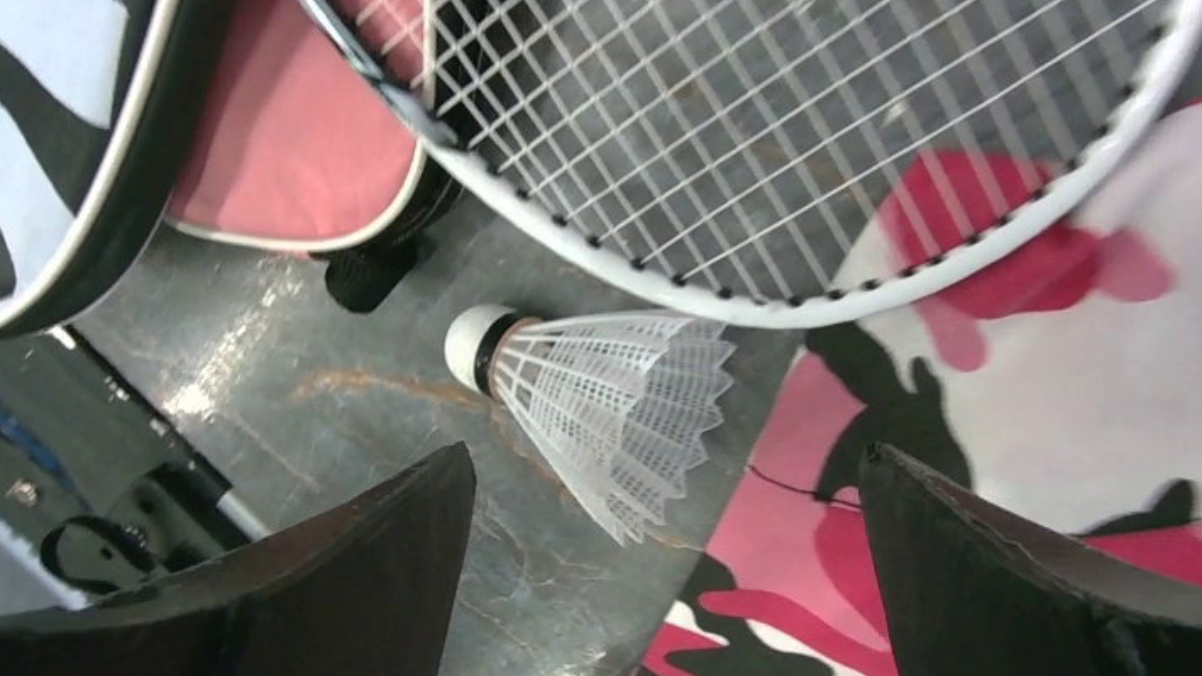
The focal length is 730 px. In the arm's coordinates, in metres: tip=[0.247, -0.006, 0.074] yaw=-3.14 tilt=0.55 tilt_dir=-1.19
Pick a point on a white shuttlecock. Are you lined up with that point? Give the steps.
White shuttlecock: at (608, 382)
Going straight down, the gripper lands at: (707, 371)
Offset right in the image ≈ -0.020 m
Offset up in the image ≈ 0.004 m
Image right, in the arm's axes = (cos(yaw), sin(yaw)) = (cos(-3.14), sin(-3.14)) = (-1.000, -0.002)
Image up, in the arm's axes = (-sin(yaw), cos(yaw)) = (0.002, -1.000)
Move = offset right * image right + offset up * image up = -0.020 * (-1.000, -0.002) + 0.004 * (0.002, -1.000) = (0.020, -0.004) m
New position = tip + move = (0.247, -0.006) + (0.020, -0.004) = (0.267, -0.010) m
Distance to move = sqrt(0.020^2 + (-0.004)^2) = 0.02040 m
Lined up (within 0.02 m)? 0.02040 >= 0.02, so no
